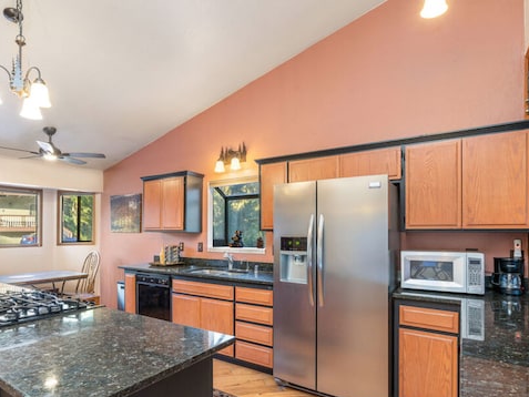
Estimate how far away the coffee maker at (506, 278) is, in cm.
230.9
